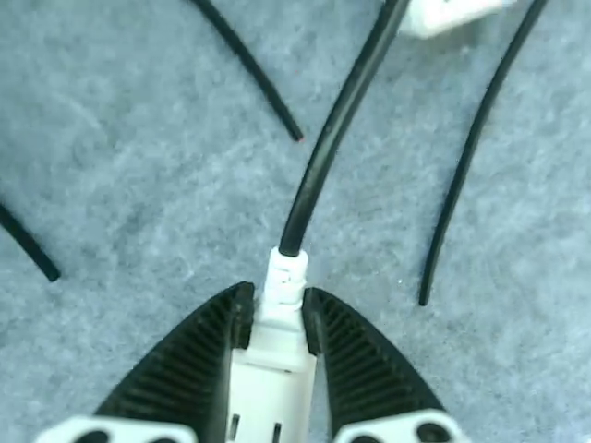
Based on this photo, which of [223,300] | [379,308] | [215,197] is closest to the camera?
[223,300]

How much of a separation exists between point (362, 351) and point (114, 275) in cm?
9.6

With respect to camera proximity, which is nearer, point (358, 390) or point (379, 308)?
point (358, 390)

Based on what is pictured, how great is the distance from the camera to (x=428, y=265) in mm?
154

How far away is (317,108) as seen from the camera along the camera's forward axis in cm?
12.7

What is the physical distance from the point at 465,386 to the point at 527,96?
126 mm

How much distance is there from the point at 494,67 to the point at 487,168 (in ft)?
0.105

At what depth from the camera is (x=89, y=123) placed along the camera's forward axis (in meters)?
0.124

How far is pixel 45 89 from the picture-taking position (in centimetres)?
11.9

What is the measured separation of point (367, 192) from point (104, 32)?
0.090 metres

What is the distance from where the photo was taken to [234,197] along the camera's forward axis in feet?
0.453

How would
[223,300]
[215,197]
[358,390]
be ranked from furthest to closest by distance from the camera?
[215,197] → [223,300] → [358,390]

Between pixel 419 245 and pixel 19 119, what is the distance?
0.134 m

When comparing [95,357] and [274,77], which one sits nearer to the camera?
[274,77]

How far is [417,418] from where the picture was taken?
7.9 cm

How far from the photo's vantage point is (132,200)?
0.446 ft

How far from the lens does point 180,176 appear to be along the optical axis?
133mm

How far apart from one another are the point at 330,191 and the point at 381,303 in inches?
2.06

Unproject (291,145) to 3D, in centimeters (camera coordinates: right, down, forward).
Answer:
(-0.5, -2.4, 13.1)

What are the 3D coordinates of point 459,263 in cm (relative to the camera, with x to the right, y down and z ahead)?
(5.7, 1.5, 15.6)

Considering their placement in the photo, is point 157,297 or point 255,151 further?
point 157,297

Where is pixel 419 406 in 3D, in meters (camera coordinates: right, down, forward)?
(0.022, 0.036, 0.082)

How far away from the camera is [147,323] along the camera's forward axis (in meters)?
0.159
